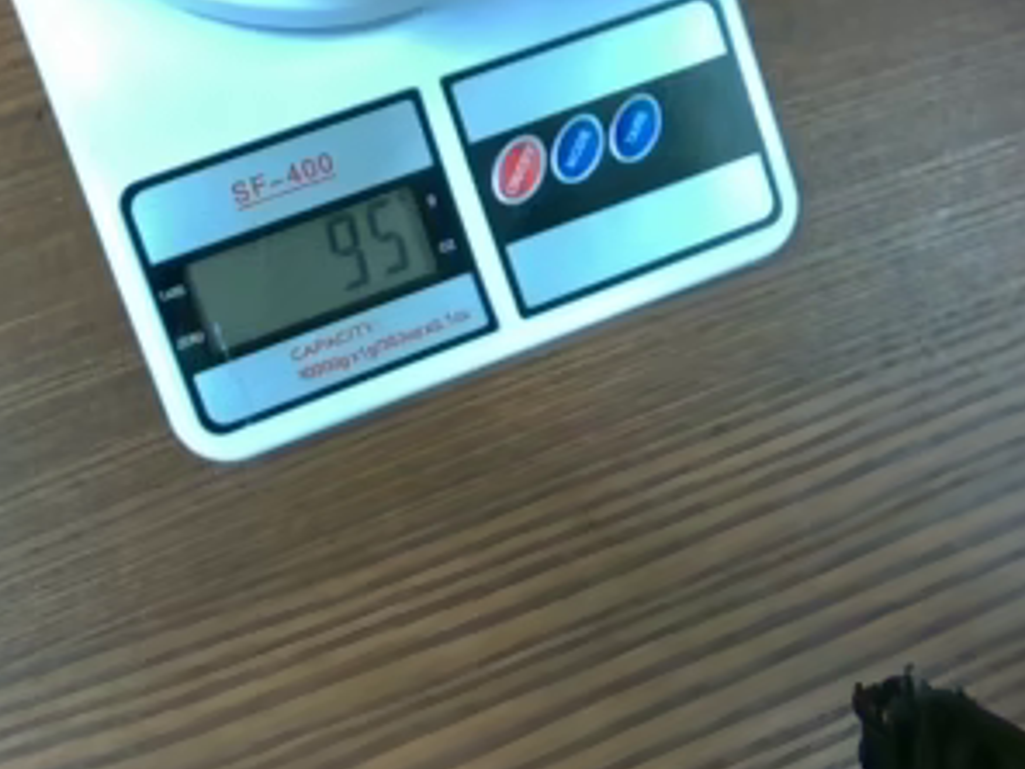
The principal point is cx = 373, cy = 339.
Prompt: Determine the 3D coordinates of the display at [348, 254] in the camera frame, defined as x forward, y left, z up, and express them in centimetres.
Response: (24.0, 0.5, 1.8)

